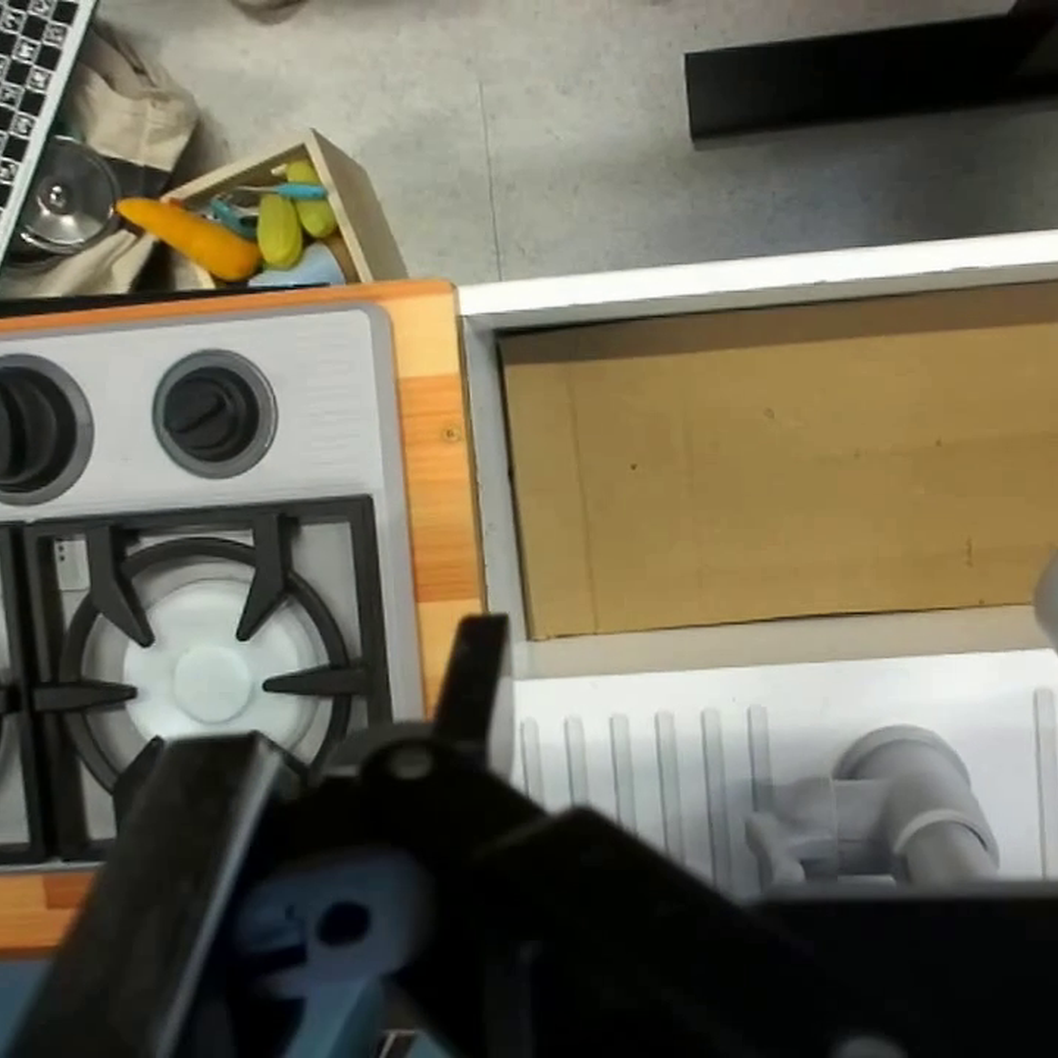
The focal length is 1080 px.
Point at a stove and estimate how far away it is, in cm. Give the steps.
Position in the image: (55, 519)
Edge pixels: (27, 317), (76, 860)
Size in the image = √((76 - 27)² + (860 - 317)²) = 545 px
Real size ≈ 21.9 cm
Depth = focal length · real size / size in the image = 1080 · 21.9 / 545 = 43.4 cm
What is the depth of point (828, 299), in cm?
48.3
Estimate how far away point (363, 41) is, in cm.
99.5
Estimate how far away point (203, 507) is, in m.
0.42
